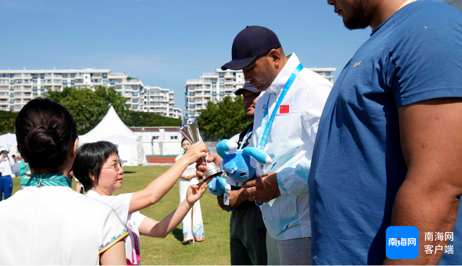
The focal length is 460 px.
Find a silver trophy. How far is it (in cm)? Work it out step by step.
Position in the image: (194, 138)
Opposite edges: (186, 120), (215, 176)
Size in pixels = sqrt((215 - 186)^2 + (176 - 120)^2) = 63 px
Actual size ≈ 26.0 cm
Distance from the camera = focal length * actual size / size in pixels = 460 * 26.0 / 63 = 189.8 cm
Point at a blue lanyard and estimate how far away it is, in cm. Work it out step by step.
Position in the image: (269, 124)
Opposite edges: (258, 147), (300, 63)
Size in pixels = sqrt((300 - 258)^2 + (147 - 63)^2) = 94 px
Actual size ≈ 36.6 cm
Distance from the camera = focal length * actual size / size in pixels = 460 * 36.6 / 94 = 179.1 cm
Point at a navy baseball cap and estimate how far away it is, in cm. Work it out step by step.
Position in the image: (251, 46)
Opposite edges: (221, 68), (272, 31)
Size in pixels = sqrt((272 - 221)^2 + (68 - 31)^2) = 63 px
Actual size ≈ 25.7 cm
Distance from the camera = focal length * actual size / size in pixels = 460 * 25.7 / 63 = 187.7 cm
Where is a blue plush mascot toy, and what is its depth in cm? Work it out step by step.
Position in the image: (241, 162)
Opposite edges: (216, 150), (263, 172)
Size in pixels = sqrt((263 - 216)^2 + (172 - 150)^2) = 52 px
Actual size ≈ 19.1 cm
Distance from the camera = focal length * actual size / size in pixels = 460 * 19.1 / 52 = 169.0 cm
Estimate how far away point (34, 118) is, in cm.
134.0
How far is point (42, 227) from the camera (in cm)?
126.7
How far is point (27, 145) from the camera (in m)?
1.31
